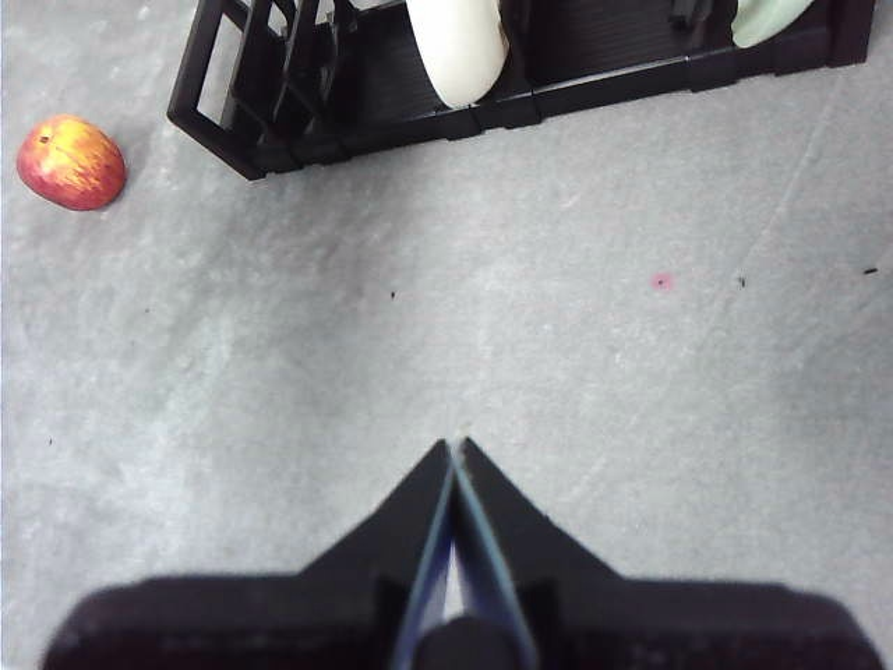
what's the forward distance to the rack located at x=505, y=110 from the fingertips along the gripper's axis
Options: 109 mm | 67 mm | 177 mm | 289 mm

289 mm

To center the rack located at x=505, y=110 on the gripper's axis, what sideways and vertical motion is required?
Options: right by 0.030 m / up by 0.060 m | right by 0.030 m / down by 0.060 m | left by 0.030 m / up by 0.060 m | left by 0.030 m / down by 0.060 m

right by 0.030 m / up by 0.060 m

